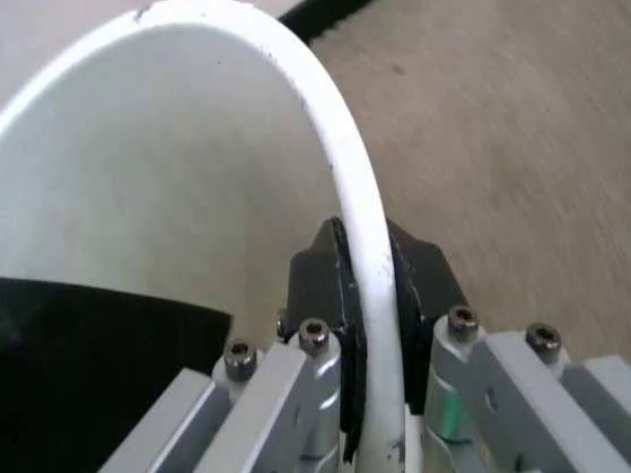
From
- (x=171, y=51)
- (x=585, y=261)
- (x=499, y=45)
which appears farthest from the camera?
(x=499, y=45)

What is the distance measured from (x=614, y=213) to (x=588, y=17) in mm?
189

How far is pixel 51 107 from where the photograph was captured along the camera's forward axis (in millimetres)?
186

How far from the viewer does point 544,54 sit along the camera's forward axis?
0.417 meters

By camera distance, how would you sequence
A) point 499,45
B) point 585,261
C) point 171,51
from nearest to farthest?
point 171,51 < point 585,261 < point 499,45

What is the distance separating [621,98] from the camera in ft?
1.224

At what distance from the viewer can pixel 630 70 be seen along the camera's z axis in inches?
14.94

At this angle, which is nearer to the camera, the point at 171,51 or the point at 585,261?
the point at 171,51

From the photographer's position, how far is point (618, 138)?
361mm

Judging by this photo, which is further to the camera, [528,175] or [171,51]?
[528,175]

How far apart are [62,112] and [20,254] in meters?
0.069

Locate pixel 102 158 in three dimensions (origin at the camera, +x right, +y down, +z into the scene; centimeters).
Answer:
(-11.9, -3.3, 20.3)

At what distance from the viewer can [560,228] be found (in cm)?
35.0

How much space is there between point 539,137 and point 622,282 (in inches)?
5.22

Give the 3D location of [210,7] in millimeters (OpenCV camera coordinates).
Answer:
(-46, -75, 159)

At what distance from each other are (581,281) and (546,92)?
0.166m

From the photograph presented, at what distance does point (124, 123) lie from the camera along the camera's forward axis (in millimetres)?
194

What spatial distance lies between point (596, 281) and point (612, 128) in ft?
0.419

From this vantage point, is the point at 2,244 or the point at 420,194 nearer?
the point at 2,244

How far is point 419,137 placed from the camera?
43.4 cm

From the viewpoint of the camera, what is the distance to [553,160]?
1.227ft

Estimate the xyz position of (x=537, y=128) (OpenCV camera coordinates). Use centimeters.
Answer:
(23.7, -8.7, 39.0)

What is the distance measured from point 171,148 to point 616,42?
0.464 metres
